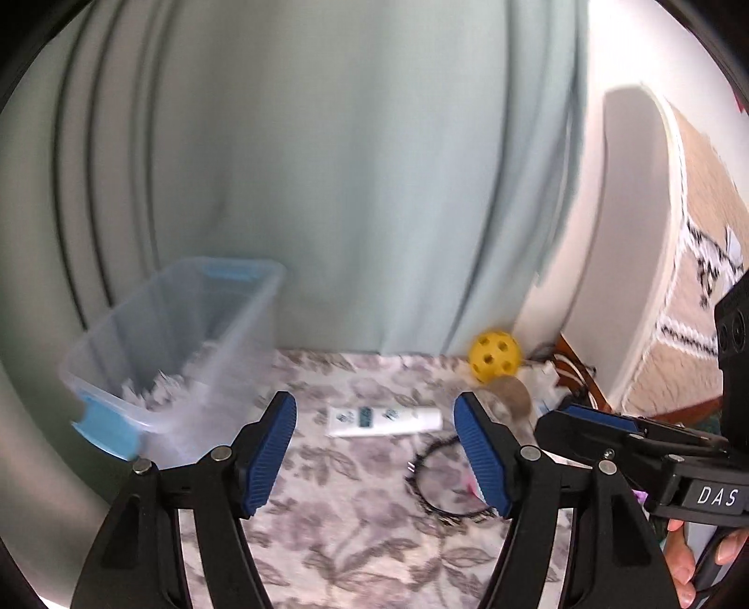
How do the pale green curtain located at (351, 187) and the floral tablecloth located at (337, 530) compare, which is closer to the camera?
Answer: the floral tablecloth
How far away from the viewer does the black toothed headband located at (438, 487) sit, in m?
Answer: about 0.289 m
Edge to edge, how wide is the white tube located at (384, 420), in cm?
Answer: about 3.8 cm
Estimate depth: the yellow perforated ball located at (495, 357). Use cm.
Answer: about 41.1 cm
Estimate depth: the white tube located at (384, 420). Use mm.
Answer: about 352 mm
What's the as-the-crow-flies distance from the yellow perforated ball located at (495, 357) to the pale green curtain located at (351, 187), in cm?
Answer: about 31.7 cm
